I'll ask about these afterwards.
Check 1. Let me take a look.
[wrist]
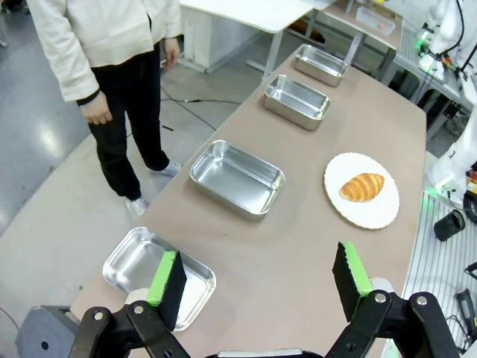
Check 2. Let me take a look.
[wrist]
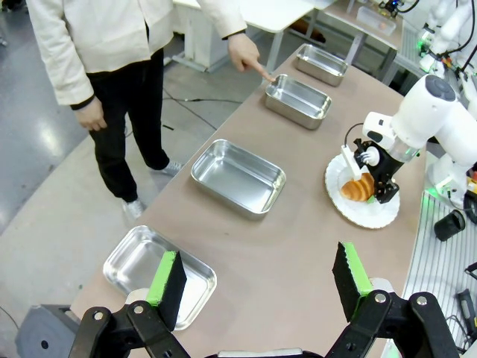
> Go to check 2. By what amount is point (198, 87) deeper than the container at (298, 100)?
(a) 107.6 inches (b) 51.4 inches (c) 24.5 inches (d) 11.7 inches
b
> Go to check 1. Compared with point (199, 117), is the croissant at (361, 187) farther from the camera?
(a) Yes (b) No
b
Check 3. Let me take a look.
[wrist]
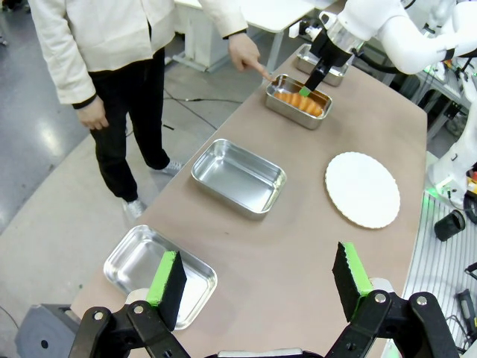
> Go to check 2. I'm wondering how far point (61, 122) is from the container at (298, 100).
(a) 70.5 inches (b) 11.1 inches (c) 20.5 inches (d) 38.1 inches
a
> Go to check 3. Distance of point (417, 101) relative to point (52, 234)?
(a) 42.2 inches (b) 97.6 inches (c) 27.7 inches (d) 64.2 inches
b
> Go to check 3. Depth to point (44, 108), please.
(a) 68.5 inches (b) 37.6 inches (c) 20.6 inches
a
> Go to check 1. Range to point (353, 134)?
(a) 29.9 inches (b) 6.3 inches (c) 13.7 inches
a
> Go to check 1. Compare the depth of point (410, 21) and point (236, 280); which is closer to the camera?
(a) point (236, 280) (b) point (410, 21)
a
